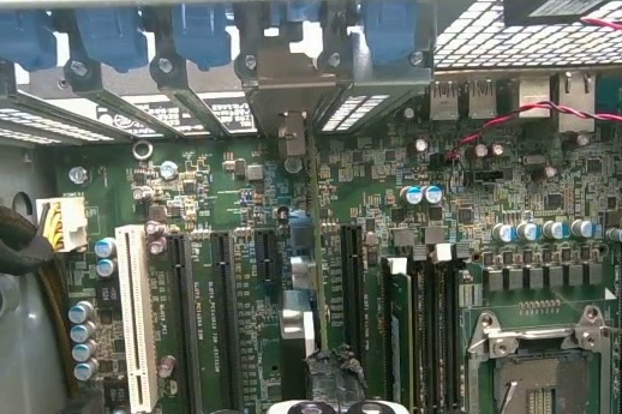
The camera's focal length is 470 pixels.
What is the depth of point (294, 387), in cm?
16.4
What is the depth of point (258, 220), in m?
0.226
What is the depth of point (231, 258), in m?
0.226
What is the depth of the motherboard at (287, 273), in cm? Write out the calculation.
Real span: about 27.4 cm
Opposite edges: (67, 267), (620, 284)
Span in the image = sqrt((620 - 67)^2 + (284 - 267)^2) = 553 px
Distance = focal length * real span / span in the image = 470 * 27.4 / 553 = 23.3 cm
